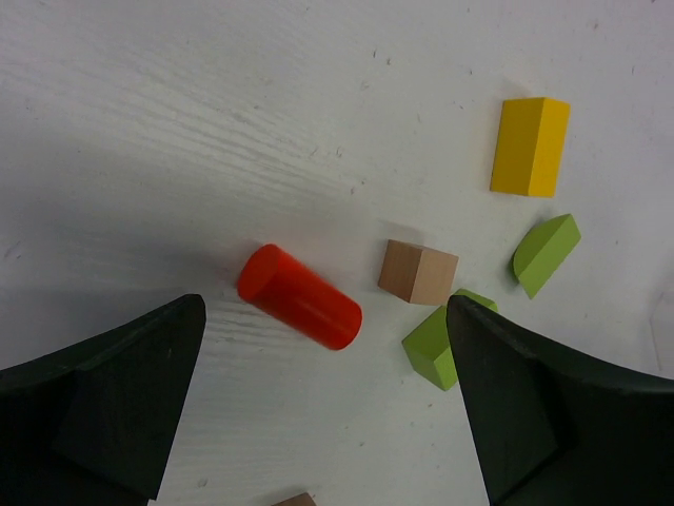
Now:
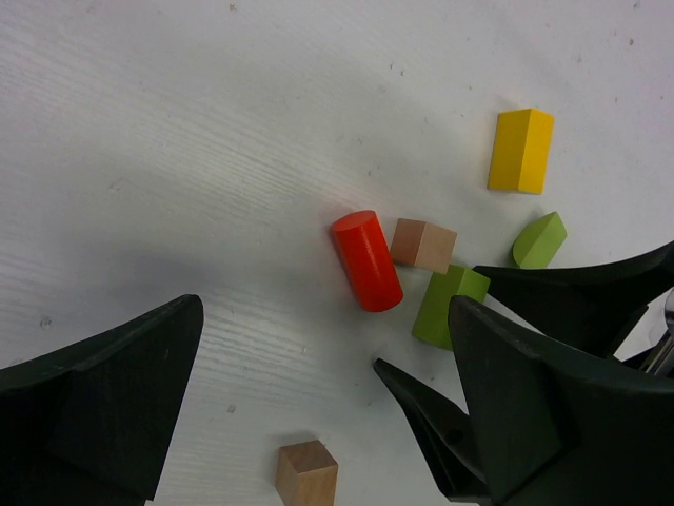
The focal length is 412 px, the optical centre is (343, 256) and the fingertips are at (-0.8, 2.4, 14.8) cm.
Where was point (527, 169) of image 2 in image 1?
[539, 170]
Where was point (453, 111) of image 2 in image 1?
[451, 102]
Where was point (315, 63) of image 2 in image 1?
[275, 59]
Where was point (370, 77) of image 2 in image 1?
[348, 71]
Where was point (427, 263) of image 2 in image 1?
[424, 297]
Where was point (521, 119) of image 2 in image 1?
[533, 110]
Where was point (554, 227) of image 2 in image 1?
[566, 231]
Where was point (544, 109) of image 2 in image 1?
[558, 92]
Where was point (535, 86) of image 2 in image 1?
[546, 64]
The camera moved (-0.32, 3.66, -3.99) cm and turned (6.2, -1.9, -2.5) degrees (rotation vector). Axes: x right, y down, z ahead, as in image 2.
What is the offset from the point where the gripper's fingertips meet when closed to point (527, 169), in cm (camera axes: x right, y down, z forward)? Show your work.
Same point in image 1: (539, 170)
Lens distortion: small
Without the rotation = (539, 170) rotated by (-6.2, 1.9, 2.5) degrees = (555, 224)
Shift in y = 224 − 169 = 55 px
Pixels from centre = 224 − 256 = -32 px
Depth = (focal length × move down − pixels from centre × move ahead) / shift = (412 × 3.66 − (-32) × (-3.99)) / 55 = (1507.92 − 127.68) / 55 = 1380.24 / 55 = 25.1 cm
Right of the camera = (x − centre x) × depth / focal length = (527 − 343) × 25.1 / 412 = 11.2 cm
Down from the camera = (y − centre y) × depth / focal length = (169 − 256) × 25.1 / 412 = -5.3 cm
Offset = (right, down, depth) − fingertips = (11.2, -5.3, 25.1) − (-0.8, 2.4, 14.8) = (12.0, -7.7, 10.3) cm
Between the fingers? no
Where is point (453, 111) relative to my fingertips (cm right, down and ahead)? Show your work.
Same point in image 1: (451, 102)
Lens distortion: small
Without the rotation = (451, 102) rotated by (-6.2, 1.9, 2.5) degrees = (467, 155)
Shift in y = 155 − 111 = 44 px
Pixels from centre = 155 − 256 = -101 px
Depth = (focal length × move down − pixels from centre × move ahead) / shift = (412 × 3.66 − (-101) × (-3.99)) / 44 = (1507.92 − 402.99) / 44 = 1104.93 / 44 = 25.1 cm
Right of the camera = (x − centre x) × depth / focal length = (453 − 343) × 25.1 / 412 = 6.7 cm
Down from the camera = (y − centre y) × depth / focal length = (111 − 256) × 25.1 / 412 = -8.8 cm
Offset = (right, down, depth) − fingertips = (6.7, -8.8, 25.1) − (-0.8, 2.4, 14.8) = (7.5, -11.2, 10.3) cm
Between the fingers? no
